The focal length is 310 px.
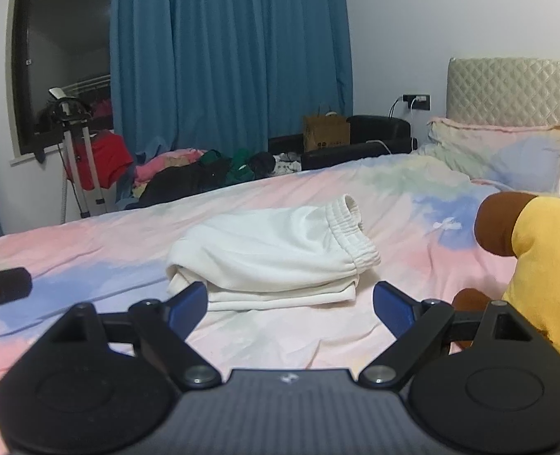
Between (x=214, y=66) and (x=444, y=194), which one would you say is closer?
(x=444, y=194)

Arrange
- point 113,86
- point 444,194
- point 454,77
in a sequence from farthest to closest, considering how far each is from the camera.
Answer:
point 113,86 > point 454,77 > point 444,194

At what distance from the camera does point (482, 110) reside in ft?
3.707

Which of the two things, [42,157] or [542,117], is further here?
[42,157]

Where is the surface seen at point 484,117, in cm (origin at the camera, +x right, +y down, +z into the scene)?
(94.5, -50.6, 113.2)

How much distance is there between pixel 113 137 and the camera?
4.745 ft

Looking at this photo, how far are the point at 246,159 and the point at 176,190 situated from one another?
1.422 ft

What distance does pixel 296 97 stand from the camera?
207.4 cm

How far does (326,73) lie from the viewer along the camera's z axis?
2086mm

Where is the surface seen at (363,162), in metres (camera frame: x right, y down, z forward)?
(0.301, -0.234, 1.070)

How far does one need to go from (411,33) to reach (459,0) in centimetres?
42.8

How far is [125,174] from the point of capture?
5.335 feet

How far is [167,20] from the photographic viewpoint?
1.519 m

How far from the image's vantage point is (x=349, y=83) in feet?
7.104

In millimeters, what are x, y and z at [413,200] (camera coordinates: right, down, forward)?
(353, -71, 759)

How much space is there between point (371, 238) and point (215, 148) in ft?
5.293

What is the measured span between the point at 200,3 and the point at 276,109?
932 millimetres

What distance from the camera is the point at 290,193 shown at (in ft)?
2.936

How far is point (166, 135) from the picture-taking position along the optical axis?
181.4 cm

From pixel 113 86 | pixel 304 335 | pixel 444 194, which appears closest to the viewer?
pixel 304 335

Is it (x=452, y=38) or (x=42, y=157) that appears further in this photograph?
(x=42, y=157)

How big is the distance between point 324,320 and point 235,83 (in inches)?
72.29

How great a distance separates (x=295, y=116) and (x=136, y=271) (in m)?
1.815
